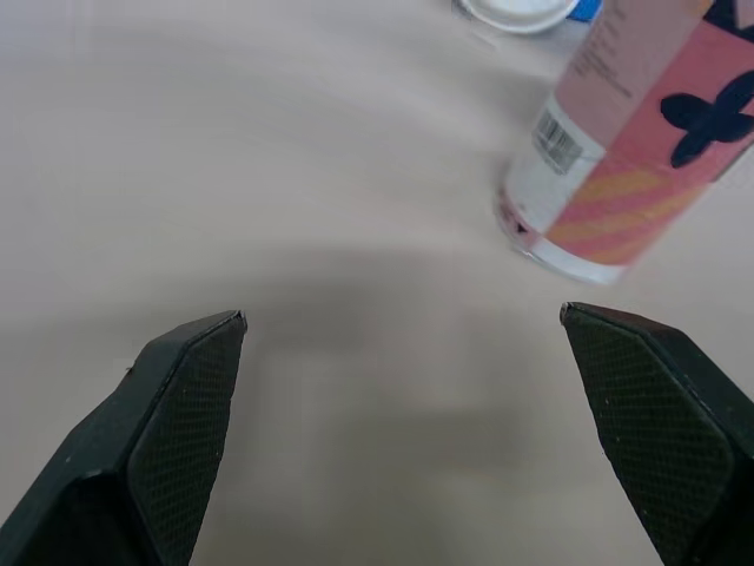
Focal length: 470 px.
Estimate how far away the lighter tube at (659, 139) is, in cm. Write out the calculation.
Real size ~ 5.9 cm
Edge pixels: (559, 81), (722, 176)
Size in pixels = sqrt((722 - 559)**2 + (176 - 81)**2) = 189 px
Depth = focal length * real size / size in pixels = 470 * 5.9 / 189 = 14.7 cm
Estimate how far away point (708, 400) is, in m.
0.062
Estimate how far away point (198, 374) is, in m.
0.076
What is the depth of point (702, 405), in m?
0.062
